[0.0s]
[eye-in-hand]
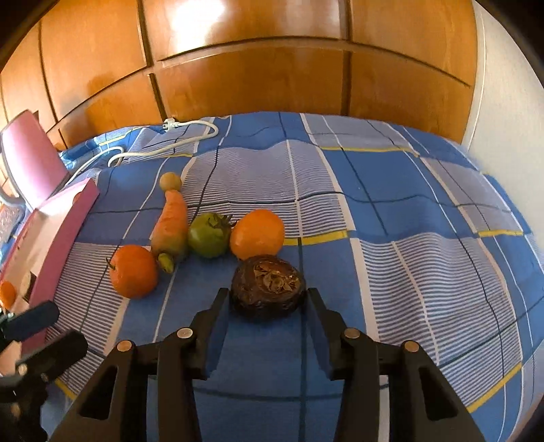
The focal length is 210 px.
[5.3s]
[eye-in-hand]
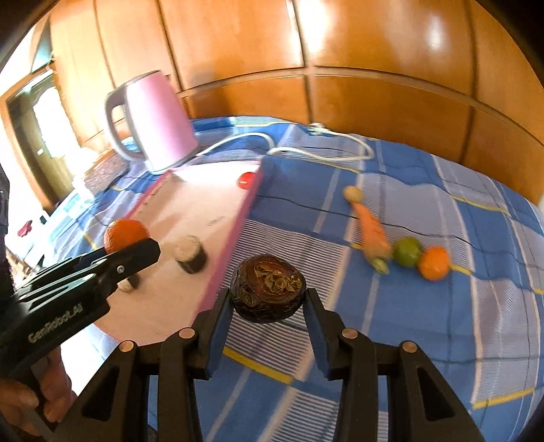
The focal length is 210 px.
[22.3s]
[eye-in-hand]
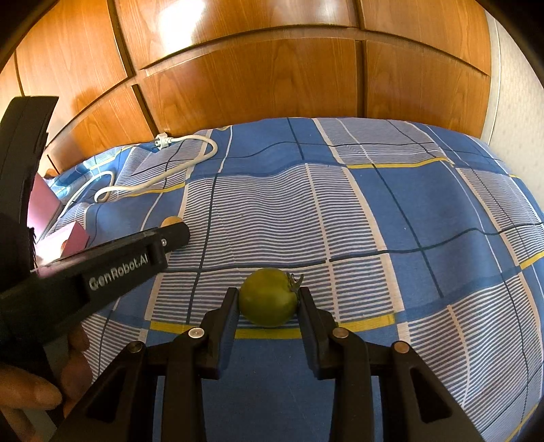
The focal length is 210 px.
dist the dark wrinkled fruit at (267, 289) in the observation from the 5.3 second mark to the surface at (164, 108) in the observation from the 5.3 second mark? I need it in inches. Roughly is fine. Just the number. 17
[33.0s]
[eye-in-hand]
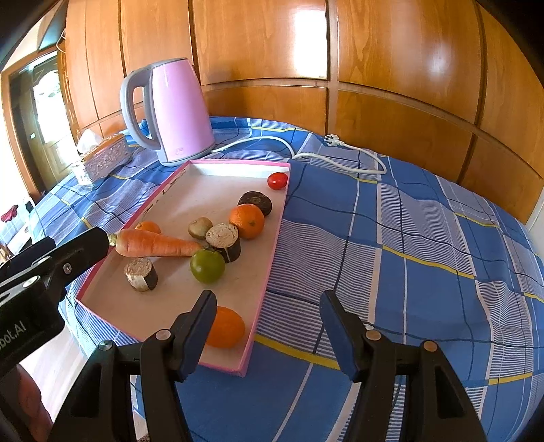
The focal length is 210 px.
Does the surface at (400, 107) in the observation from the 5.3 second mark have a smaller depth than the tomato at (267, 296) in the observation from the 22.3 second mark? Nope.
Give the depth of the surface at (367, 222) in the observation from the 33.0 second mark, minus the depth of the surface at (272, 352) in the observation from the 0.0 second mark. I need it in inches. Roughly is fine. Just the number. 6
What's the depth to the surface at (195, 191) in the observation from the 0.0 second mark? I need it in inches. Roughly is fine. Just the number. 8
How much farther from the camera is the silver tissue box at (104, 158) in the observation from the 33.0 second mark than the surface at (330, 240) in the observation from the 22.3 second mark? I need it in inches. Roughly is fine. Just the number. 11
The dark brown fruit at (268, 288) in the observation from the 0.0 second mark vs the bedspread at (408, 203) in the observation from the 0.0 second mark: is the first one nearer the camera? Yep.
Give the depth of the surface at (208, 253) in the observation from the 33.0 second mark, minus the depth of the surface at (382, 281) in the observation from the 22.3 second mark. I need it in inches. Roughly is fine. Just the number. 3
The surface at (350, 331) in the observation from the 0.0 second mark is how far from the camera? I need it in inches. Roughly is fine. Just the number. 3
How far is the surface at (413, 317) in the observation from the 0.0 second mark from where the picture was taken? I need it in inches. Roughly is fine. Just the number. 4
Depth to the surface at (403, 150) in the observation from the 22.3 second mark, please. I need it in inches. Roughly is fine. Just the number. 8
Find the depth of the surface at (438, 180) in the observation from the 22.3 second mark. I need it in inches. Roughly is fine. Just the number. 6
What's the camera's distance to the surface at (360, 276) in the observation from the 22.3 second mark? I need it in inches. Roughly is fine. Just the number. 5
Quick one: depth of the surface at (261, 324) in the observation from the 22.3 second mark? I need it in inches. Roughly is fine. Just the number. 4
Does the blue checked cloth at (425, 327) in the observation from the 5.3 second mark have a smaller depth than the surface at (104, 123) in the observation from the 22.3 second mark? Yep.
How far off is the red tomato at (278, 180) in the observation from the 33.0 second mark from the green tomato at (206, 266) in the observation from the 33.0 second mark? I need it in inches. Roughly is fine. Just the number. 7
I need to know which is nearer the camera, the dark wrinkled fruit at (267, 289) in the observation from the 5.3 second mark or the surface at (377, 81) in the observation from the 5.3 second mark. dark wrinkled fruit at (267, 289) in the observation from the 5.3 second mark
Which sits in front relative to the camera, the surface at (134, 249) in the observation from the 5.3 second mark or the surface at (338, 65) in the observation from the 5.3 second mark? surface at (134, 249) in the observation from the 5.3 second mark
